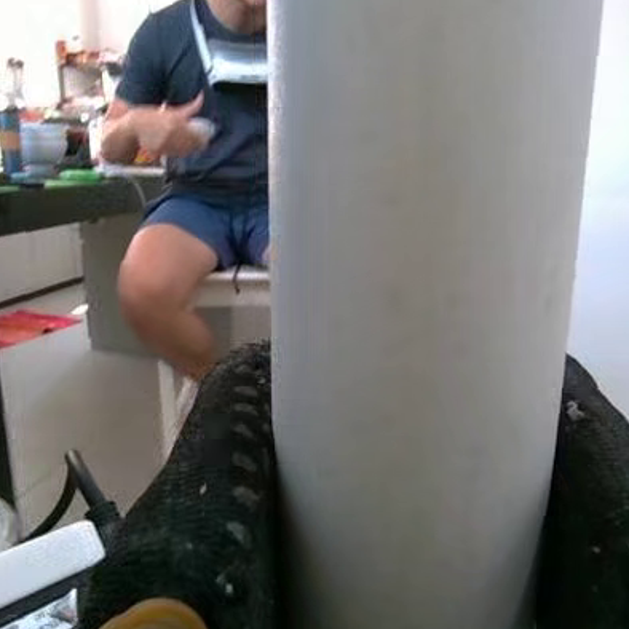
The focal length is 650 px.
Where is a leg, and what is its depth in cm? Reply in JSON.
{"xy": [178, 248], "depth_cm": 100.3}
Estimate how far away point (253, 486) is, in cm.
6.5
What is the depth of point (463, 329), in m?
0.058
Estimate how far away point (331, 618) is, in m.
0.068
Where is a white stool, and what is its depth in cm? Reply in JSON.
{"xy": [227, 289], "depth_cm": 104.2}
